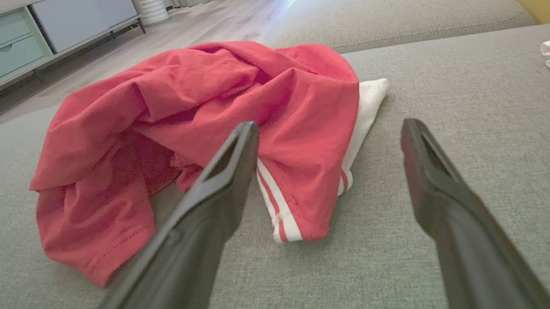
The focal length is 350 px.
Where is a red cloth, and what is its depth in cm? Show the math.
Location: (141, 127)
Edges: (35, 190), (355, 120)
Apparent size = sqrt((355 - 35)^2 + (190 - 120)^2) = 328 px
Actual size ≈ 21.9 cm
Distance = focal length * actual size / apparent size = 350 * 21.9 / 328 = 23.4 cm
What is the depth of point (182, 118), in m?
0.242
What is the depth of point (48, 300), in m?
0.218
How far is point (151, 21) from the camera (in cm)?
326.1
